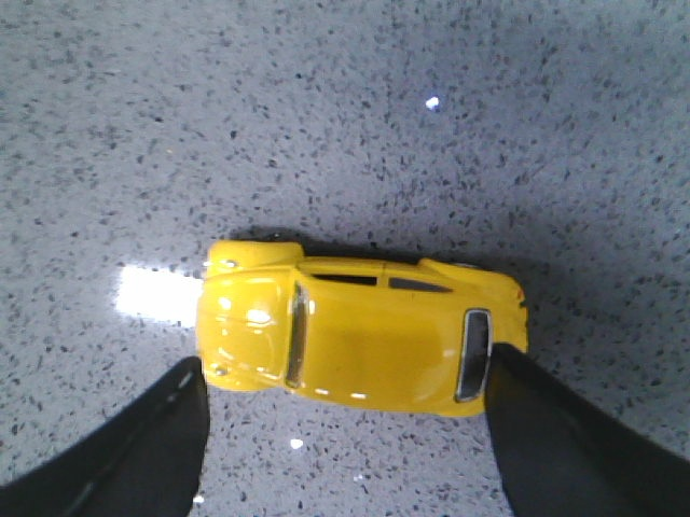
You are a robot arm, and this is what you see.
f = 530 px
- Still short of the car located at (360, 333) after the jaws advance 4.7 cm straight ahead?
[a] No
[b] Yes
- a
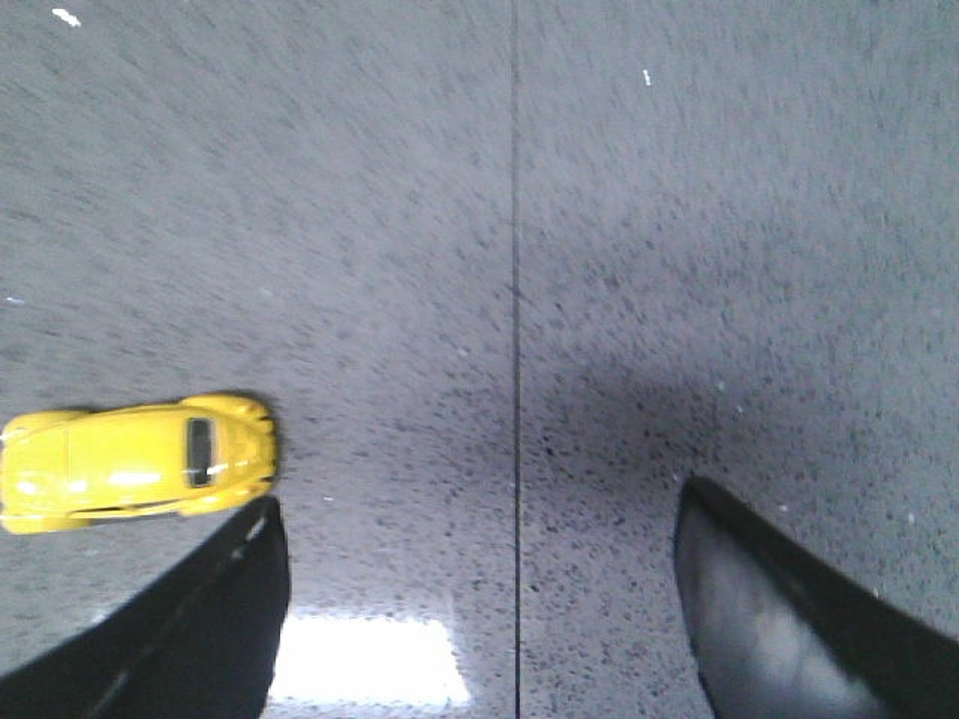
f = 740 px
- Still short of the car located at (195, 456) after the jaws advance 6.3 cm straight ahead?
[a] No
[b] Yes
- b
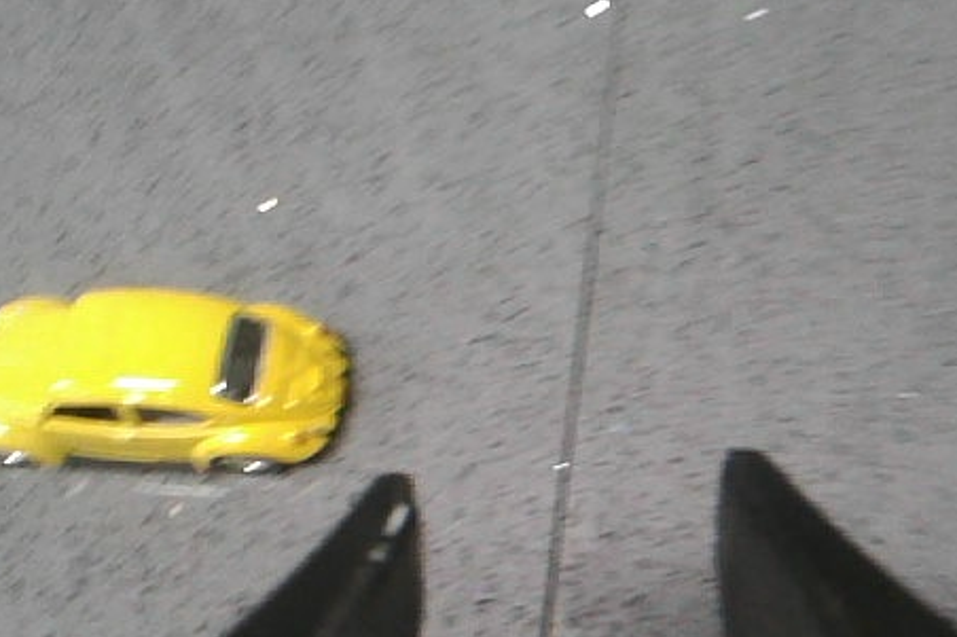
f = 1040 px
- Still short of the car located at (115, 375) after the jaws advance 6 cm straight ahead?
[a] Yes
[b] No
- a
